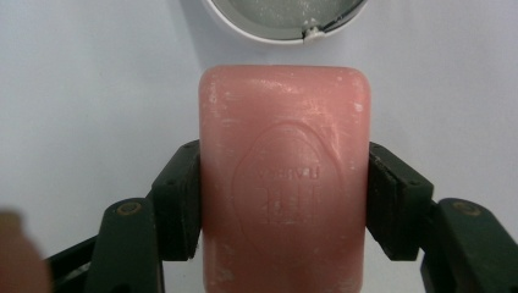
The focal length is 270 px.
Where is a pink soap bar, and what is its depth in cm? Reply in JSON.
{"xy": [285, 114], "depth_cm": 7.6}
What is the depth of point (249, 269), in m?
0.081
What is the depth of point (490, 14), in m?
0.163
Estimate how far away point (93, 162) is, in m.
0.167
